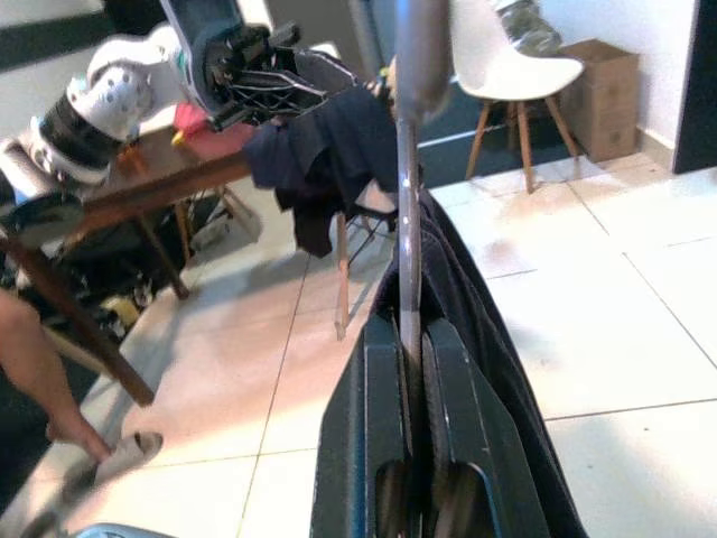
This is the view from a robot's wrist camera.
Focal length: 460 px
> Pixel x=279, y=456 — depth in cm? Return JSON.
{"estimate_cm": 106.5}
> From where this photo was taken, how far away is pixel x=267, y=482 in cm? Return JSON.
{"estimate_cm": 101.8}
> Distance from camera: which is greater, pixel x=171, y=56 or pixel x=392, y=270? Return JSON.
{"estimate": "pixel x=171, y=56"}
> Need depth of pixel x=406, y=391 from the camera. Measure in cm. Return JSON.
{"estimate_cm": 7.7}
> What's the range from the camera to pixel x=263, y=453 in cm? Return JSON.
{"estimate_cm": 108.2}
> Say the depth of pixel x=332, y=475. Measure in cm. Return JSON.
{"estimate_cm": 6.5}
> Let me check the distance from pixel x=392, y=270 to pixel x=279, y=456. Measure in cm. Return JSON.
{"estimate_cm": 108.2}
